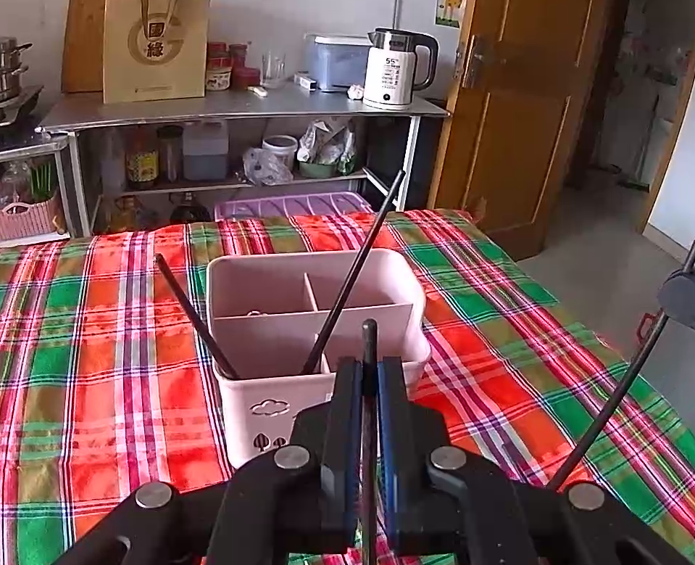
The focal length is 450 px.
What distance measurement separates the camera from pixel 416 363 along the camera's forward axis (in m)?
0.295

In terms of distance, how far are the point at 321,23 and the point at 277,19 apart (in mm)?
165

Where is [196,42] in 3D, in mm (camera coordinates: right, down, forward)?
(-444, -675, 1088)

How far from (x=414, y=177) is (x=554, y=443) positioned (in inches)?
48.44

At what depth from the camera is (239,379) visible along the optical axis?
26.9cm

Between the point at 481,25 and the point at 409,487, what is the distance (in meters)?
1.445

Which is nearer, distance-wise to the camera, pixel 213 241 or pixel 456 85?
pixel 213 241

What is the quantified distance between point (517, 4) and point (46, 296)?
1.508 m

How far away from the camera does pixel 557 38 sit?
1.356 m

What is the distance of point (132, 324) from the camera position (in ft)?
1.432

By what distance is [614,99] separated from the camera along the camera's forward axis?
114.63 inches

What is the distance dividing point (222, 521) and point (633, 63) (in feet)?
13.210

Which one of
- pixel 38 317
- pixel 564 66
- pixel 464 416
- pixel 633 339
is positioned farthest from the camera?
pixel 633 339

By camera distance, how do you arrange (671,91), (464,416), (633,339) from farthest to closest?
1. (671,91)
2. (633,339)
3. (464,416)

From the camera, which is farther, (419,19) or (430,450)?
(419,19)

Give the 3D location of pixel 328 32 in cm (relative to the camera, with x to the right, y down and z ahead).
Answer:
(-7.9, -90.9, 144.5)

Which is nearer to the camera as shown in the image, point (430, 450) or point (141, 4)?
point (430, 450)

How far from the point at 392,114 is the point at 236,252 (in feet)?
2.751

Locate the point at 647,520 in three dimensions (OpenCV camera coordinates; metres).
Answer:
(0.261, 0.219, 0.288)

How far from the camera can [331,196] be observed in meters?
1.604

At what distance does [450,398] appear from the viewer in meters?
0.403

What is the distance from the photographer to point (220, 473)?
1.038 feet

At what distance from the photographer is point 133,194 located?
1365mm
